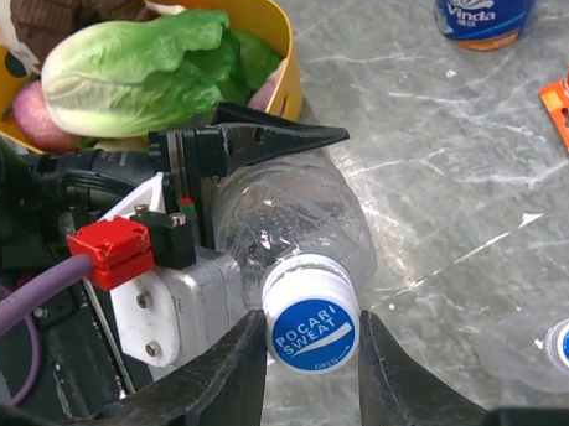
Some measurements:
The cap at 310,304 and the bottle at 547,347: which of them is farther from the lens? the bottle
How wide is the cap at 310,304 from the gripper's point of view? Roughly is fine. about 1 inch
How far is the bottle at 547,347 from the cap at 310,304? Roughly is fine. about 8 inches
